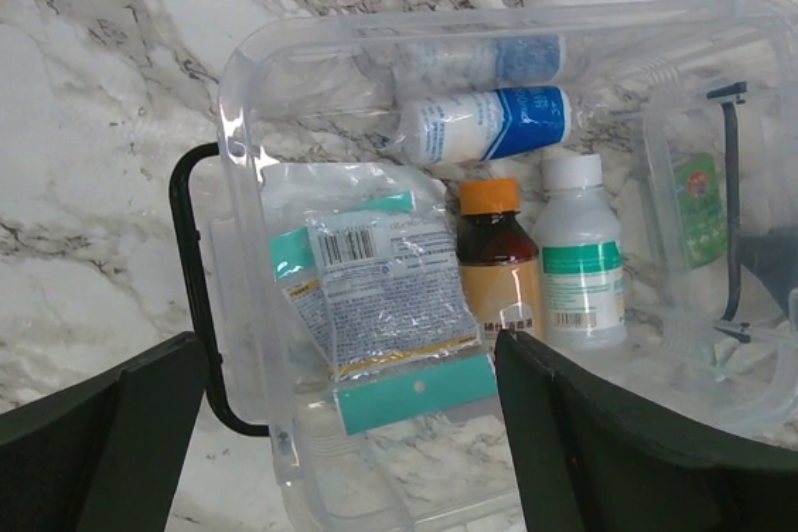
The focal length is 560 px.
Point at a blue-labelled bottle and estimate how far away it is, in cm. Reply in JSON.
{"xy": [486, 125], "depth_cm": 26.5}
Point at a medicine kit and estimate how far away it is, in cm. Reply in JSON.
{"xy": [328, 272], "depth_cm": 25.0}
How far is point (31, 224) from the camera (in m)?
0.250
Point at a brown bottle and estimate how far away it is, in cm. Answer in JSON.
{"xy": [498, 255], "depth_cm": 26.6}
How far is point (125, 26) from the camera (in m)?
0.250
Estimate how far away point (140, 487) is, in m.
0.107
